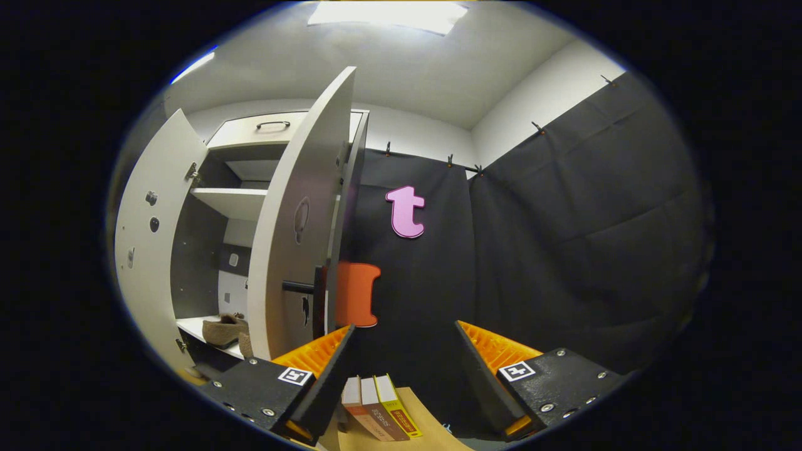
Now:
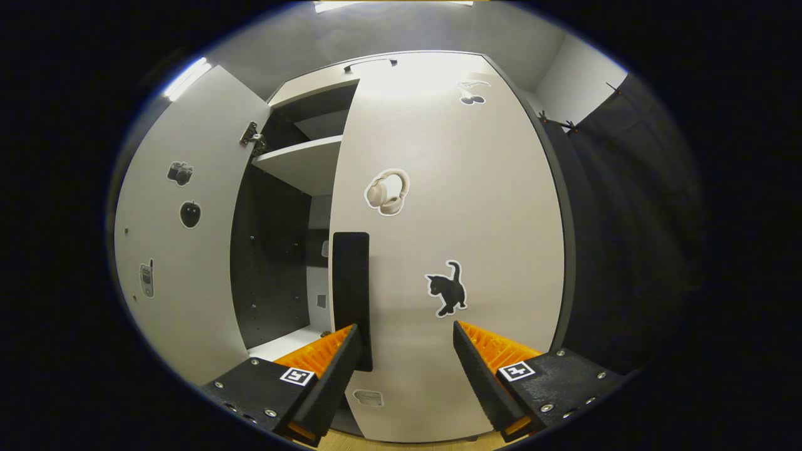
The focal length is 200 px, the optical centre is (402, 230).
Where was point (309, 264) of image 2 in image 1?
[221, 268]
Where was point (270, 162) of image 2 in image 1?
[205, 195]
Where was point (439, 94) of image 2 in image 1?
hidden
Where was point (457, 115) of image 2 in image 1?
hidden
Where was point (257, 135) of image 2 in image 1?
[195, 173]
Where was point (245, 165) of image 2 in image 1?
[186, 193]
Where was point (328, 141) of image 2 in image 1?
[229, 191]
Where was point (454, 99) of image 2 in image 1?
hidden
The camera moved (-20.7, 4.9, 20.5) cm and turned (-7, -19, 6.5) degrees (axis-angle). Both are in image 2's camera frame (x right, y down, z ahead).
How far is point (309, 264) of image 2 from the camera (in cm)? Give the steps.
Same point in image 1: (221, 268)
Lens distortion: too large to triangulate
Depth ≈ 53.8 cm
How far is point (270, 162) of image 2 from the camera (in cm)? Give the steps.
Same point in image 1: (205, 195)
Lens distortion: too large to triangulate
Depth ≈ 35.0 cm
